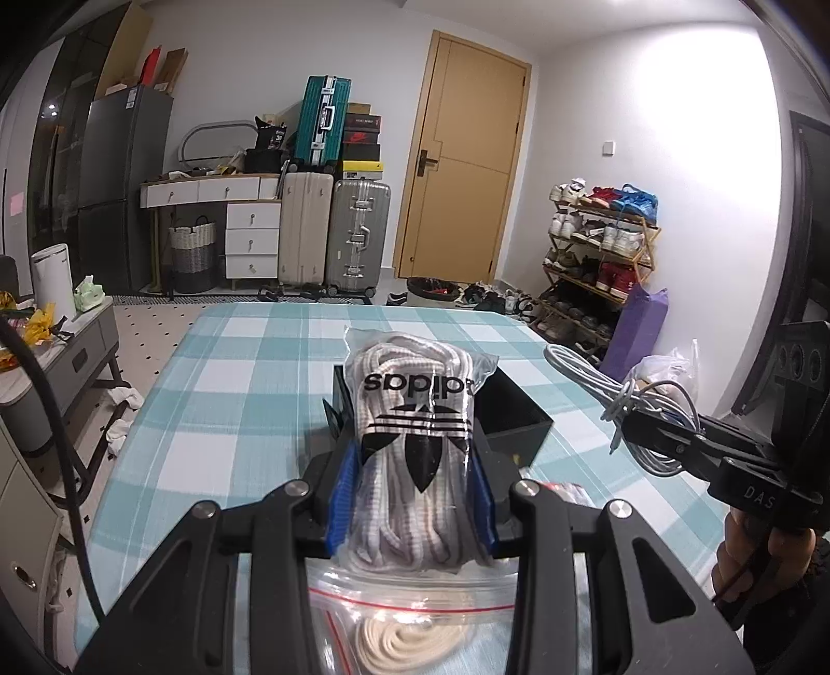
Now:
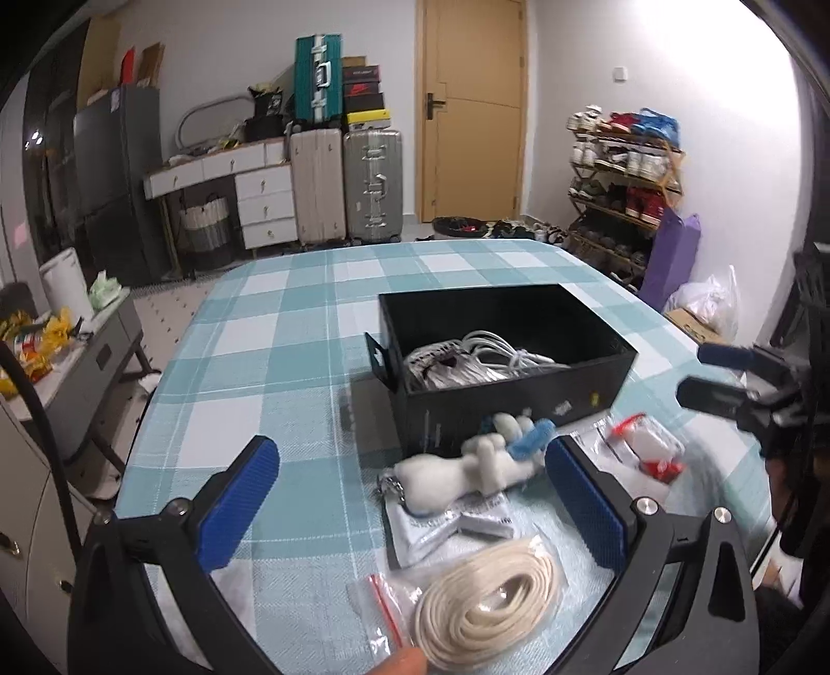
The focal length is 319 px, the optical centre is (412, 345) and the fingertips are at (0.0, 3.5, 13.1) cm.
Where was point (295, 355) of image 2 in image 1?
[268, 404]
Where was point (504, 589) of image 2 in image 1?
[430, 615]
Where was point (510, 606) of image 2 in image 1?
[433, 628]
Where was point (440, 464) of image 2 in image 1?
[377, 512]
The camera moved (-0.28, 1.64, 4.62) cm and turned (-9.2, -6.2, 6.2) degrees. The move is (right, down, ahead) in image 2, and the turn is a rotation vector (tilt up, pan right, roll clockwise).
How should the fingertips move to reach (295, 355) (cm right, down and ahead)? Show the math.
In image 1: (268, 404)
Lens distortion: too large to triangulate
Depth: about 30.6 cm
Right of the camera: about -11.7 cm
Down from the camera: about 1.1 cm
Offset = (right, down, depth) - fingertips = (-11.7, 1.1, 30.6) - (0.0, 3.5, 13.1) = (-11.7, -2.4, 17.5) cm
Between the fingers? no
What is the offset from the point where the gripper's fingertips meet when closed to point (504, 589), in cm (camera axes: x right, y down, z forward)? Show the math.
In image 1: (430, 615)
Lens distortion: too large to triangulate
Depth: about 12.7 cm
Right of the camera: about 4.9 cm
Down from the camera: about 12.9 cm
Offset = (right, down, depth) - fingertips = (4.9, 12.9, 12.7) - (0.0, 3.5, 13.1) = (4.9, 9.4, -0.4) cm
Between the fingers? no
